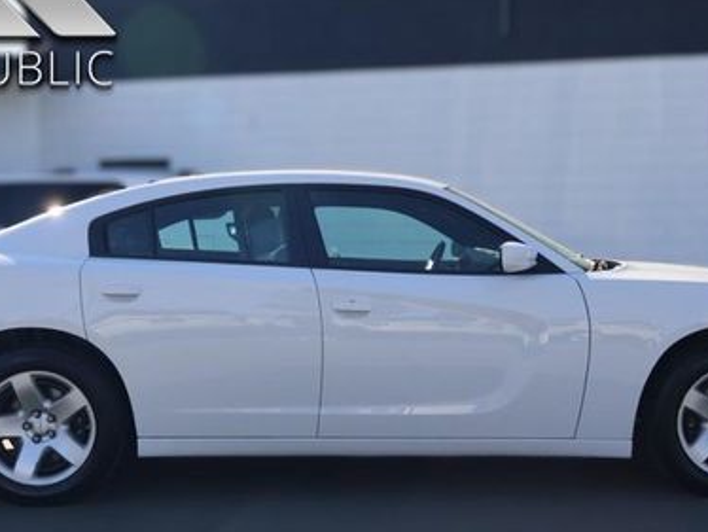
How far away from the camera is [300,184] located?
5.34 meters

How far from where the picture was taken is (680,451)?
201 inches

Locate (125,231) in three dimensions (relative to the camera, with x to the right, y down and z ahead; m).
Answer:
(-1.11, -0.16, 5.25)

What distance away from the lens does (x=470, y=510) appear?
5002mm

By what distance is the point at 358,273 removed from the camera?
512 centimetres

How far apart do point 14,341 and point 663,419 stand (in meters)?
3.11

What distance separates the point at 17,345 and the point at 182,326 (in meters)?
0.81

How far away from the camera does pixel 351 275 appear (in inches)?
201

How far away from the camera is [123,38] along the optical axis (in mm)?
14591

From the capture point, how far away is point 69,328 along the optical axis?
5.05m

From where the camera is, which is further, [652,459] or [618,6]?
[618,6]

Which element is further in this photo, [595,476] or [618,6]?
[618,6]

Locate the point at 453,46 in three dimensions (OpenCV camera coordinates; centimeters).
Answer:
(120, -265, 1325)

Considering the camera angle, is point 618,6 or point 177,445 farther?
point 618,6

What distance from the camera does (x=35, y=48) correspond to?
14538mm

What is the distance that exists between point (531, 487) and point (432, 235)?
4.53 feet

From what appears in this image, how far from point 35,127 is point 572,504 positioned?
478 inches

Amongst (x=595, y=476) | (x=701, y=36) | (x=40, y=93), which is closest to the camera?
(x=595, y=476)

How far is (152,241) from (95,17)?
10.0m

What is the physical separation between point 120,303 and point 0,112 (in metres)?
11.2

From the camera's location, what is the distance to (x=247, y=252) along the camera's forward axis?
5209mm

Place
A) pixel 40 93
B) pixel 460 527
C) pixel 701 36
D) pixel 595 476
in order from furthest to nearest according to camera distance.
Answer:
pixel 40 93 → pixel 701 36 → pixel 595 476 → pixel 460 527

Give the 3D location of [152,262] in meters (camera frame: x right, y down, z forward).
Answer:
(-0.96, -0.02, 5.16)
